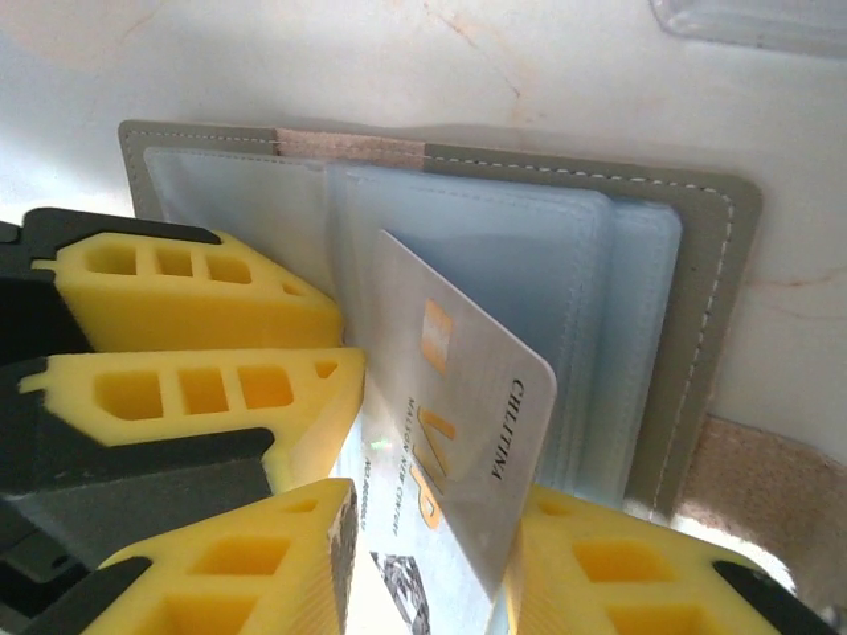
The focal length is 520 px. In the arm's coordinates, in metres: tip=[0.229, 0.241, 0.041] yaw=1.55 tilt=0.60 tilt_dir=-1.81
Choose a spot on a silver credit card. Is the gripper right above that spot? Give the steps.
Silver credit card: at (463, 385)
Where the gripper would land: (435, 496)
Offset right in the image ≈ 0.005 m
Offset up in the image ≈ 0.024 m
Image right, in the arm's axes = (cos(yaw), sin(yaw)) = (cos(1.55), sin(1.55)) = (0.021, 1.000)
Image up, in the arm's axes = (-sin(yaw), cos(yaw)) = (-1.000, 0.021)
Move = offset right * image right + offset up * image up = 0.005 * (0.021, 1.000) + 0.024 * (-1.000, 0.021) = (-0.024, 0.006) m
New position = tip + move = (0.229, 0.241) + (-0.024, 0.006) = (0.205, 0.247) m
Length of the move = sqrt((-0.024)^2 + 0.006^2) = 0.025 m
Lined up (within 0.02 m)? 0.025 >= 0.02, so no
